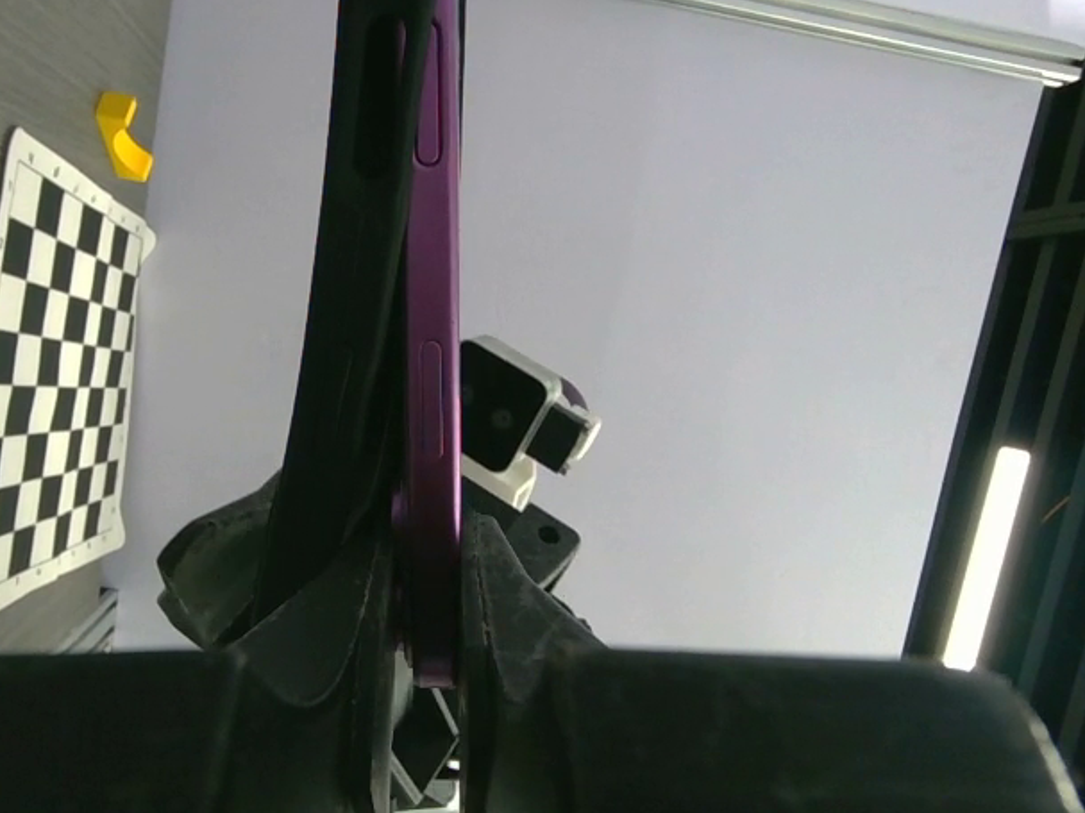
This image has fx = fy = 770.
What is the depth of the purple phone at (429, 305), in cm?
11.3
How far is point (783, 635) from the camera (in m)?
0.904
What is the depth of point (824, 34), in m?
0.800
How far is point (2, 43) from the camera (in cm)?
46.6
